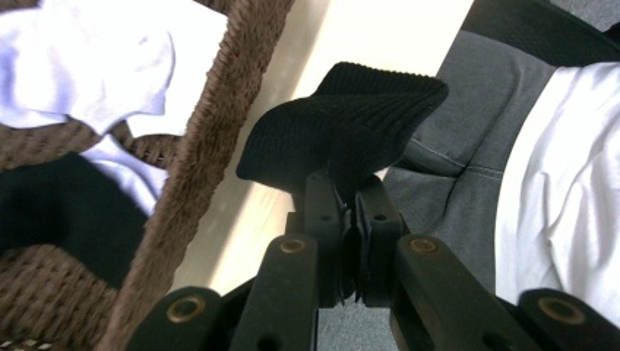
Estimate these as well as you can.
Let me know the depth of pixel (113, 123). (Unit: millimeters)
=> 249 millimeters
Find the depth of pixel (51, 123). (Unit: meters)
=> 0.249 meters
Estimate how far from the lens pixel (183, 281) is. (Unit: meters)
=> 0.286 meters
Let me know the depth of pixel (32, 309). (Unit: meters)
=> 0.271 meters
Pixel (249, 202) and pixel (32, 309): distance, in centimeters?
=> 20.6 centimeters
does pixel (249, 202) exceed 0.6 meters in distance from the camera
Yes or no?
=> No
